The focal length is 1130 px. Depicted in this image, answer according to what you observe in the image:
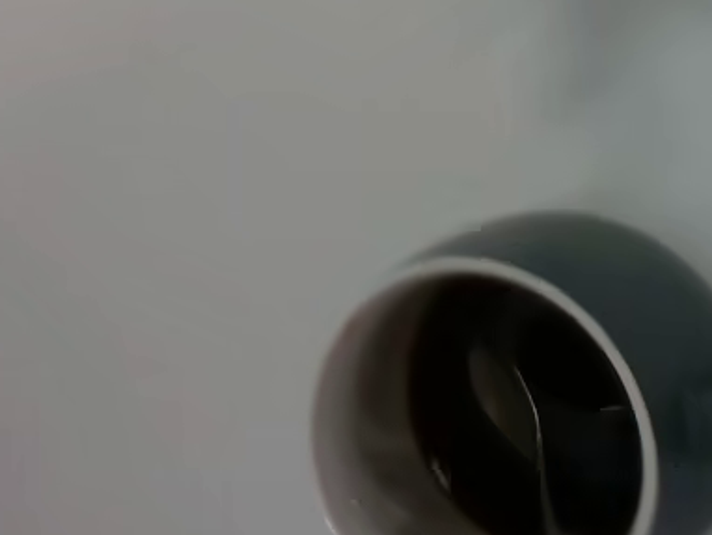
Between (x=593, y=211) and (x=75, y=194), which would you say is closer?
(x=593, y=211)

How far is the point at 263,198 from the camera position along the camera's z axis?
35.7 centimetres

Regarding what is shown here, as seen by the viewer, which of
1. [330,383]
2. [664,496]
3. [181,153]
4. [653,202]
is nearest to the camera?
[664,496]

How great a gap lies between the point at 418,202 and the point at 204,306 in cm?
8.5

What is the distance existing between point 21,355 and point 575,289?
0.244m

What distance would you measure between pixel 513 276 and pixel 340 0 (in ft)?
0.452

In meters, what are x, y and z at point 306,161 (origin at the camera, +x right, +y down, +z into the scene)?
(-0.015, -0.033, 0.348)

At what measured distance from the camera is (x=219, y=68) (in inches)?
14.20

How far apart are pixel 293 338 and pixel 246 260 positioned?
0.029m

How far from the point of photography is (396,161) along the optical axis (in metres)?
0.334

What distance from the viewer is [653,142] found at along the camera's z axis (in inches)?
11.75

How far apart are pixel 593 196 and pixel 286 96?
10.2 centimetres

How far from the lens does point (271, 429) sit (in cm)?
36.3

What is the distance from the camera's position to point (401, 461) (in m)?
0.285

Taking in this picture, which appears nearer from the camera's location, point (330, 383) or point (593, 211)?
point (330, 383)

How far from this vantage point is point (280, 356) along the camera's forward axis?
0.359 metres

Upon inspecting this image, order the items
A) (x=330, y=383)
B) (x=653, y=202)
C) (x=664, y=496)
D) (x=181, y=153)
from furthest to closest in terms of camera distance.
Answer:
(x=181, y=153)
(x=653, y=202)
(x=330, y=383)
(x=664, y=496)

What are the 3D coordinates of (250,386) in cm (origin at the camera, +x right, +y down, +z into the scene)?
(-3.4, 3.8, 36.5)

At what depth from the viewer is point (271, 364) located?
1.184 feet

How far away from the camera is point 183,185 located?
371mm

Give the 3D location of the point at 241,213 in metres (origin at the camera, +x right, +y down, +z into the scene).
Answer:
(-0.037, -0.017, 0.361)

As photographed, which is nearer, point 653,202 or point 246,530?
point 653,202

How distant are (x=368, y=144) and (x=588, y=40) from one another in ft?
0.237
